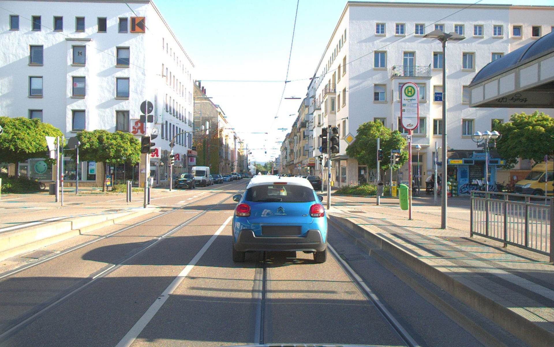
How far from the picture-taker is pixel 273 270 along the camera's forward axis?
7643mm

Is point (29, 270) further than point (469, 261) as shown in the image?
Yes

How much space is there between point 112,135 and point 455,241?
111 feet

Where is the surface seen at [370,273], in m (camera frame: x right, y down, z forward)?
(1.39, 1.54, 7.34)

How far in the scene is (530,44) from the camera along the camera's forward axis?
5.85m

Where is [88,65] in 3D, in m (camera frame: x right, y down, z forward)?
(-19.02, -9.83, 45.90)

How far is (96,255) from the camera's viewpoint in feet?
29.1

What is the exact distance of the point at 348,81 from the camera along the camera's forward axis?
47.0m

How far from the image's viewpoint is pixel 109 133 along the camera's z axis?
37702 millimetres

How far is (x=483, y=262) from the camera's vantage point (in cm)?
656

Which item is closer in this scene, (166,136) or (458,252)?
(458,252)

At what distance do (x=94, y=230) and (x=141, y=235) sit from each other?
170cm

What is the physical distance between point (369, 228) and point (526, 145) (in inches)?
1227

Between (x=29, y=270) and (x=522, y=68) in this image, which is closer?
(x=522, y=68)

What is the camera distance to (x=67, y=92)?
45.9 meters

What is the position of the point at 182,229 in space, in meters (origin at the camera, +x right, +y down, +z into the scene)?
(-2.75, 1.55, 12.96)

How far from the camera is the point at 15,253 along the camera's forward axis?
28.1 feet

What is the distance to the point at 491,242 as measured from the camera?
28.9 feet

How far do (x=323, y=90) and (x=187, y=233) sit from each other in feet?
188

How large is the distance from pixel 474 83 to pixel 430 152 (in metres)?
42.1

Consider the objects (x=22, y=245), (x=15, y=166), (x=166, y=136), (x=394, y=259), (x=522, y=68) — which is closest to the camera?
(x=522, y=68)

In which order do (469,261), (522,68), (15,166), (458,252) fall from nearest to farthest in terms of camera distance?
(522,68) < (469,261) < (458,252) < (15,166)

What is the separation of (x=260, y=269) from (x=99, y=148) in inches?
1242
